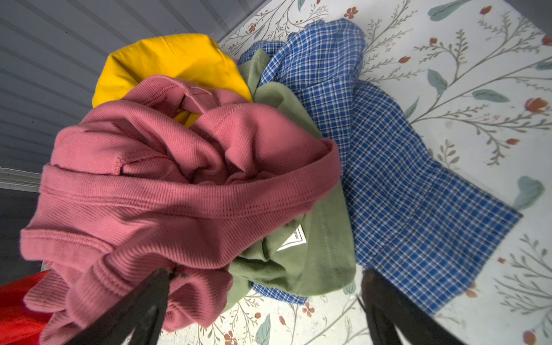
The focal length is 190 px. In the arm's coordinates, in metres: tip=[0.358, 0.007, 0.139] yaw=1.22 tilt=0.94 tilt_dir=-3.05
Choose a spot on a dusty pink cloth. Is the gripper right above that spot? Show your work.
Dusty pink cloth: pixel (158, 194)
Going straight down, the gripper lands at: (314, 263)
Error right in the image ≈ -0.069 m
Error up in the image ≈ 0.043 m
Image right, in the arm's axes = (cos(yaw), sin(yaw)) = (cos(1.22), sin(1.22)) = (0.344, 0.939)
Image up, in the arm's axes = (-sin(yaw), cos(yaw)) = (-0.939, 0.344)
Move = error right × image right + error up × image up = -0.069 × (0.344, 0.939) + 0.043 × (-0.939, 0.344) = (-0.064, -0.050) m
Target = tip + move = (0.358, 0.007) + (-0.064, -0.050) = (0.294, -0.043) m
Length of the move = √((-0.064)² + (-0.050)²) = 0.081 m
Lined up (within 0.02 m)? 0.081 ≥ 0.02, so no
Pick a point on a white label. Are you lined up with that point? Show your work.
White label: pixel (297, 239)
Going straight down, the gripper lands at: (314, 263)
Error right in the image ≈ -0.018 m
Error up in the image ≈ 0.019 m
Image right, in the arm's axes = (cos(yaw), sin(yaw)) = (cos(1.22), sin(1.22)) = (0.344, 0.939)
Image up, in the arm's axes = (-sin(yaw), cos(yaw)) = (-0.939, 0.344)
Move = error right × image right + error up × image up = -0.018 × (0.344, 0.939) + 0.019 × (-0.939, 0.344) = (-0.024, -0.010) m
Target = tip + move = (0.358, 0.007) + (-0.024, -0.010) = (0.334, -0.003) m
Length of the move = √((-0.024)² + (-0.010)²) = 0.026 m
Lined up (within 0.02 m)? 0.026 ≥ 0.02, so no
